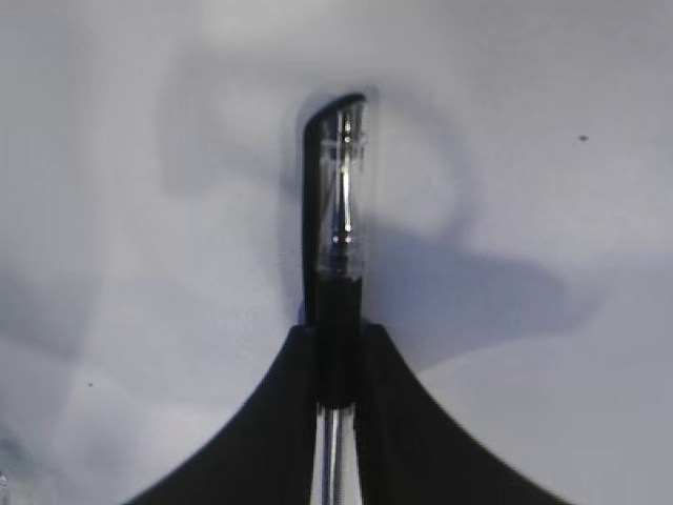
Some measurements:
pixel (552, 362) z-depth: 117 millimeters
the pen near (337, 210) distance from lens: 105 millimeters
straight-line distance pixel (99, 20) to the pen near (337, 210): 62 millimeters
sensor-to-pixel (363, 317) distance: 119 millimeters
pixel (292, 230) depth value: 115 millimeters
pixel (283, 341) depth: 124 millimeters
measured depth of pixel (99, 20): 106 millimeters
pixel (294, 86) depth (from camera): 105 millimeters
